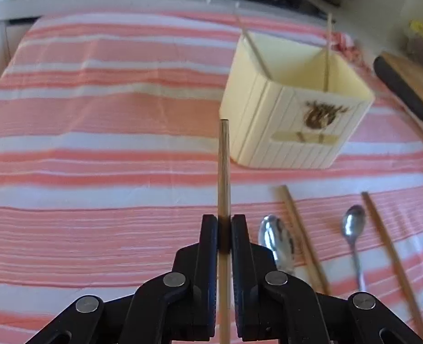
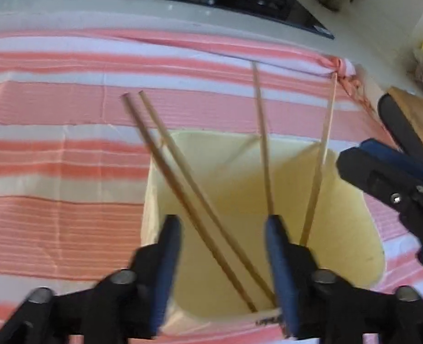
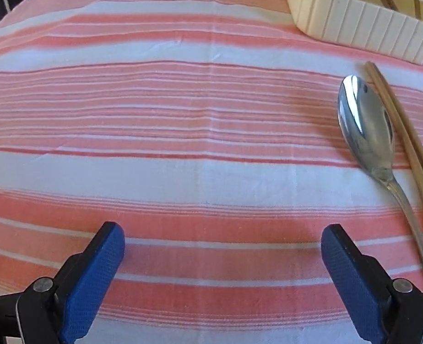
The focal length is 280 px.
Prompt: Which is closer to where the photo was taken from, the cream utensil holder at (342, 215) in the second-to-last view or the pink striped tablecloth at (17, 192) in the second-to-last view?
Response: The cream utensil holder

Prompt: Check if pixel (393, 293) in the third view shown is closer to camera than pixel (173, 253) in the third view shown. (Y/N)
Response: Y

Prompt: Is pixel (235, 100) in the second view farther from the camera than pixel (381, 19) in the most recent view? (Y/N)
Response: Y

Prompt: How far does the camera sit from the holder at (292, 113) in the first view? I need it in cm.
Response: Approx. 28.4 cm

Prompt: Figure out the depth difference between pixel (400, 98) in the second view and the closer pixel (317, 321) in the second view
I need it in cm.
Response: Approx. 41.1 cm

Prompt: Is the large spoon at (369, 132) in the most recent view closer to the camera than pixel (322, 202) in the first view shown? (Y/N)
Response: Y

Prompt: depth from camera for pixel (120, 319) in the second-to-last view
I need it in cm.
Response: Approx. 6.8 cm

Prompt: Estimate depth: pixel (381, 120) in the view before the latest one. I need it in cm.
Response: Approx. 50.8 cm

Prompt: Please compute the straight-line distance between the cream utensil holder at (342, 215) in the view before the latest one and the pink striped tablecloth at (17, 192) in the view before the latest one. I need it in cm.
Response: Approx. 30.6 cm

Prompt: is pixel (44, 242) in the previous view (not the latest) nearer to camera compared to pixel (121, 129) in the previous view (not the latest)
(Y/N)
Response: Y

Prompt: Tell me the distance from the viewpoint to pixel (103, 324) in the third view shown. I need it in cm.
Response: Approx. 9.6 cm

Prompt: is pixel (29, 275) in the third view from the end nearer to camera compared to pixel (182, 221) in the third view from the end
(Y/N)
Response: Y

